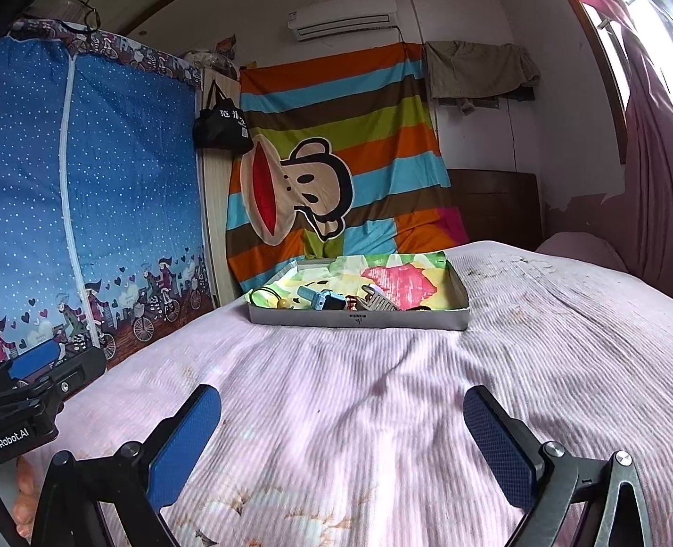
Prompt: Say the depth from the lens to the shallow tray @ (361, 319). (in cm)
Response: 41.0 cm.

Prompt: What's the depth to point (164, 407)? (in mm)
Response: 239 mm.

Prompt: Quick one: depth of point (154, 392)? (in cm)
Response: 25.6 cm.

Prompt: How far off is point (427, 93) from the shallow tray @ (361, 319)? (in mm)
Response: 1820 mm.

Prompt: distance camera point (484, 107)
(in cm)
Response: 152.2 cm.

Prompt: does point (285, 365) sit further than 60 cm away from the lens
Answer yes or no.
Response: No.

